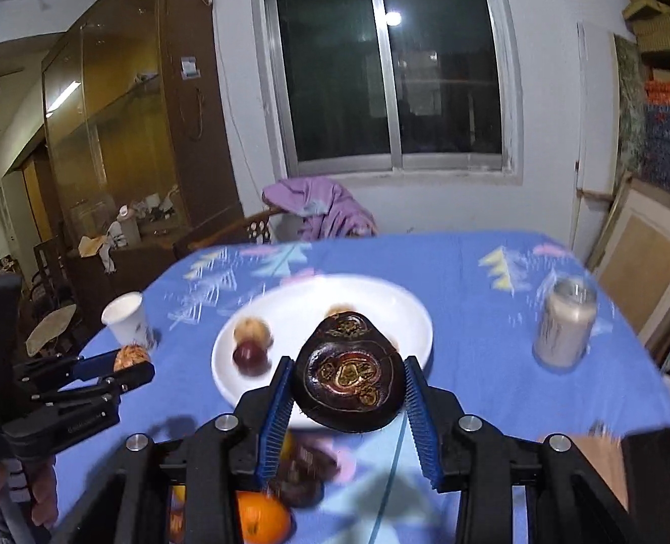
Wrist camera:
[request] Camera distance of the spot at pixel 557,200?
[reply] About 44.8 in.
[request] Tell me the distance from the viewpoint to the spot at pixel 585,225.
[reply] About 43.9 in.
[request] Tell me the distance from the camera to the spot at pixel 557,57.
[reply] About 32.4 in.
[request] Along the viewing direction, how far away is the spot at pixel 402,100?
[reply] About 49.4 in.
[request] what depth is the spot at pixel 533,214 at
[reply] About 47.4 in.
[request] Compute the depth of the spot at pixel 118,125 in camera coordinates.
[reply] About 45.8 in.
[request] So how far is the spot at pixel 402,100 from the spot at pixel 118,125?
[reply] About 55.5 in.
